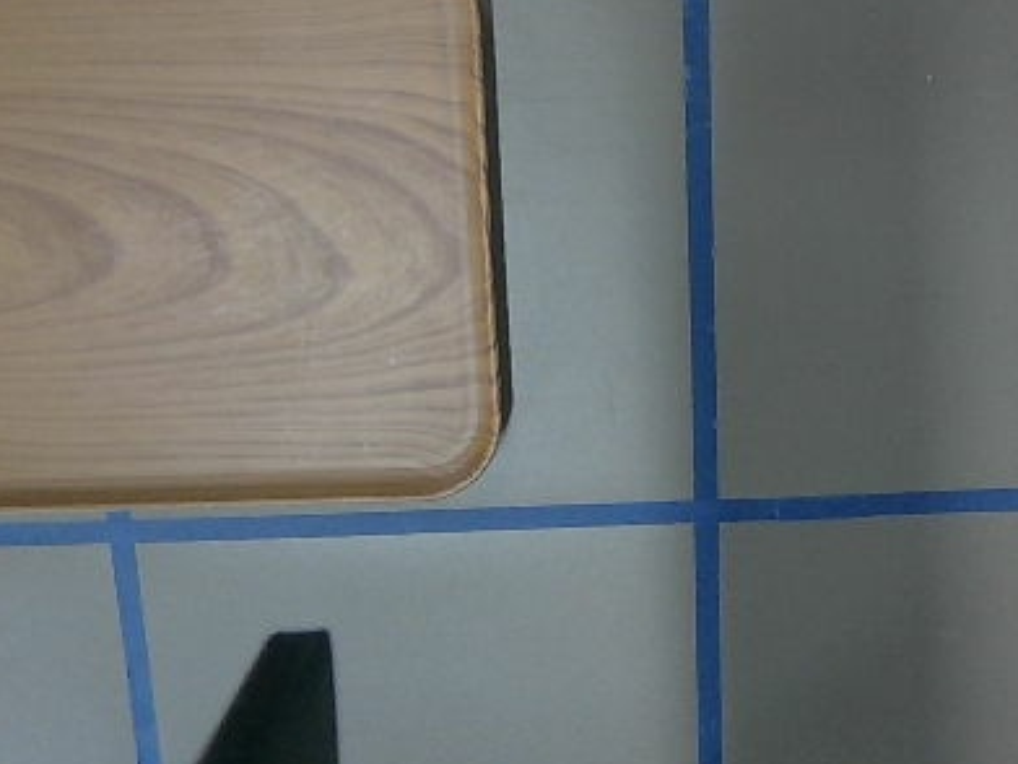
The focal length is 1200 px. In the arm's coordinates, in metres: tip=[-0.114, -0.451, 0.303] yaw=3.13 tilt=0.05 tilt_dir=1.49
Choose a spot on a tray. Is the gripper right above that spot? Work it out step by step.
Tray: pixel (128, 209)
Going straight down, the gripper lands at: (639, 243)
Gap right in the picture ≈ -0.199 m
Gap up in the picture ≈ 0.017 m
Picture right, in the arm's axes = (cos(yaw), sin(yaw)) = (cos(3.13), sin(3.13)) = (-1.000, 0.012)
Picture up, in the arm's axes = (-sin(yaw), cos(yaw)) = (-0.012, -1.000)
Move = gap right × picture right + gap up × picture up = -0.199 × (-1.000, 0.012) + 0.017 × (-0.012, -1.000) = (0.199, -0.019) m
Target = tip + move = (-0.114, -0.451) + (0.199, -0.019) = (0.085, -0.470) m
Distance to move = √(0.199² + (-0.019)²) = 0.200 m
Lined up (within 0.02 m)? 0.200 ≥ 0.02, so no
